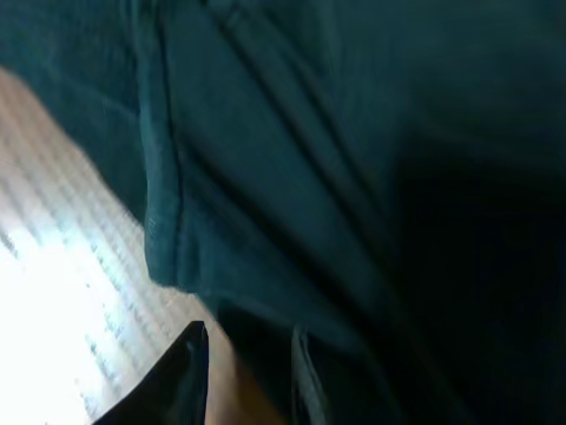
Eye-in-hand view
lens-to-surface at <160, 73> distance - 12.2 centimetres
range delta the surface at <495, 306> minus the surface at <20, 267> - 2.2 centimetres
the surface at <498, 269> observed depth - 13.2 centimetres
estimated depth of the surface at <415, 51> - 13.7 centimetres
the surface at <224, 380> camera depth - 11.3 centimetres
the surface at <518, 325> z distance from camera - 13.1 centimetres
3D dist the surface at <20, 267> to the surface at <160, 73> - 7.4 centimetres
